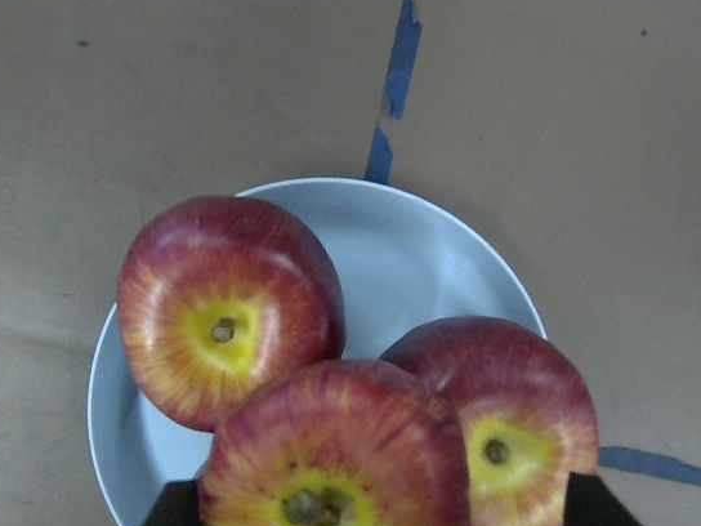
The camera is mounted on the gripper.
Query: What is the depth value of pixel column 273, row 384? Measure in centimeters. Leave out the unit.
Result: 13.7
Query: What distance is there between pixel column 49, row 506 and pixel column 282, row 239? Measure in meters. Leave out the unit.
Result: 0.169
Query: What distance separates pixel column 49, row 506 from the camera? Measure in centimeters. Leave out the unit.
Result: 24.9
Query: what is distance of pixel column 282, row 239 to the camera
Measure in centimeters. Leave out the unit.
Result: 18.2
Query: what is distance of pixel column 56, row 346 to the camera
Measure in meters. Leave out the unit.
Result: 0.246
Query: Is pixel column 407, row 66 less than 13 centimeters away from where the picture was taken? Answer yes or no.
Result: no
